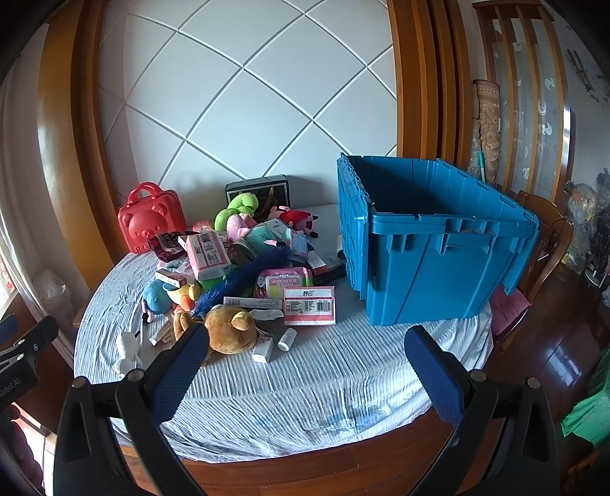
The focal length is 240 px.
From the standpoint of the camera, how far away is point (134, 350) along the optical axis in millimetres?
440

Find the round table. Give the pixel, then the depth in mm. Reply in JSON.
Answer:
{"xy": [305, 385], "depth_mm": 409}

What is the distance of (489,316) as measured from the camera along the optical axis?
1.588 feet

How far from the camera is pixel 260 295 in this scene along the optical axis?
56.4 centimetres

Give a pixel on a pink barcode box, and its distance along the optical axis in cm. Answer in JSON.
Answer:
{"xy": [310, 305], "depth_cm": 51.3}

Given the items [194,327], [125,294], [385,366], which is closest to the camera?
[194,327]

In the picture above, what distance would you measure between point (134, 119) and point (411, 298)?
1.291 meters

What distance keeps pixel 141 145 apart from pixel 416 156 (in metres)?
1.367

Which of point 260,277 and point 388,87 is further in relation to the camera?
point 388,87

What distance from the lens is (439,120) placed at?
3.041 feet

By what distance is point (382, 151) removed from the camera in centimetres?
109.8

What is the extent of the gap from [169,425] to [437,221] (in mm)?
741

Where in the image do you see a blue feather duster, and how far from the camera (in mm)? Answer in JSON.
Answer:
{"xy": [244, 281], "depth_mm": 564}

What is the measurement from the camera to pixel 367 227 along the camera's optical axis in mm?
341

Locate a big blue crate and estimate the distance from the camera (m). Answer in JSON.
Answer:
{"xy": [435, 244], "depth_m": 0.360}

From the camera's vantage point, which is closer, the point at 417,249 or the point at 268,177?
the point at 417,249

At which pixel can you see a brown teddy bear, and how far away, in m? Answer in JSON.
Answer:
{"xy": [229, 330], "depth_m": 0.408}

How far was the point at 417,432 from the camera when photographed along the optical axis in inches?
29.43

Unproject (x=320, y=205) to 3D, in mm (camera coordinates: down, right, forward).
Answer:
(-267, 76, 1168)

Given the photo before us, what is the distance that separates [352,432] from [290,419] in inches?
10.03

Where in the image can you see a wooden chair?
(545,244)

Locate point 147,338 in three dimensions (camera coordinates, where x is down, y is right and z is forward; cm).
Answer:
(21.7, -42.6, 50.3)

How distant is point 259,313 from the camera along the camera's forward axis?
1.526 feet
